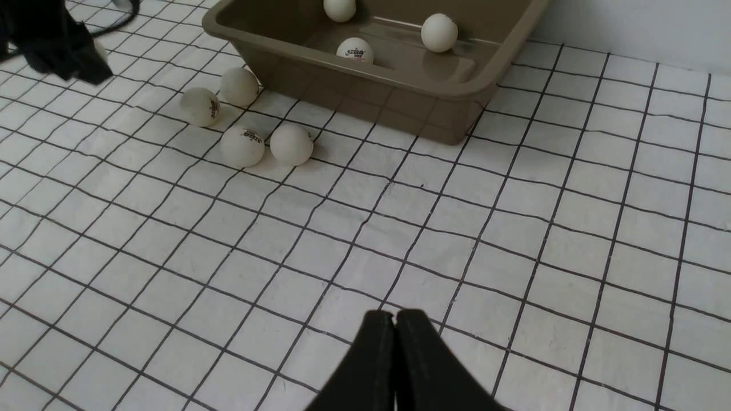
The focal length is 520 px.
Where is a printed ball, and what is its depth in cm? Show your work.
Pixel: (199, 100)
Edge pixels: (180, 107), (219, 107)
Size in the image = 219 - 180 = 39 px
True size ~ 3.9 cm
Depth = focal length * true size / size in the image = 520 * 3.9 / 39 = 52.0 cm
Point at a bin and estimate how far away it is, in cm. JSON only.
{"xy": [422, 92], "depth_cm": 42.9}
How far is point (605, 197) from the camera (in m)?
0.44
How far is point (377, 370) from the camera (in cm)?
8.8
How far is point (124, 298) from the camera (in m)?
0.44
